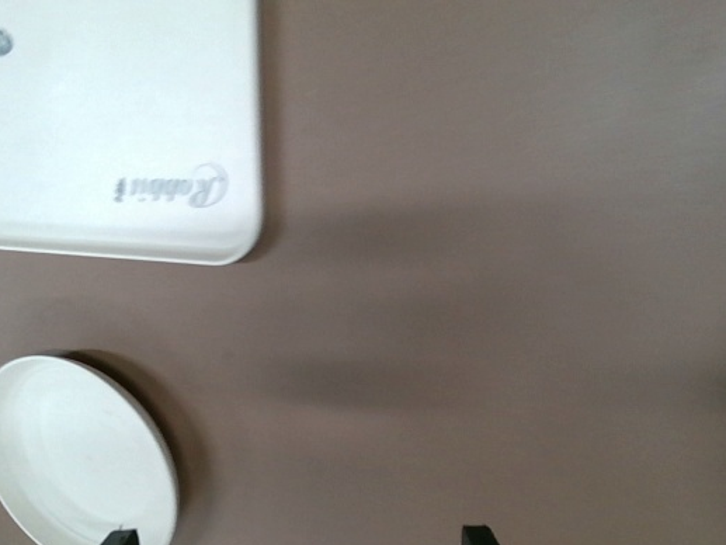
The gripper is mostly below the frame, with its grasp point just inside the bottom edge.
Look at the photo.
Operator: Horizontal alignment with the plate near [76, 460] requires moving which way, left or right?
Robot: left
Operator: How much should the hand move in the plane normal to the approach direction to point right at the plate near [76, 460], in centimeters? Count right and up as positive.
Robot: (-20.9, -7.7)
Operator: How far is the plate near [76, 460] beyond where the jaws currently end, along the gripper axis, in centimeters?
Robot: 29.2
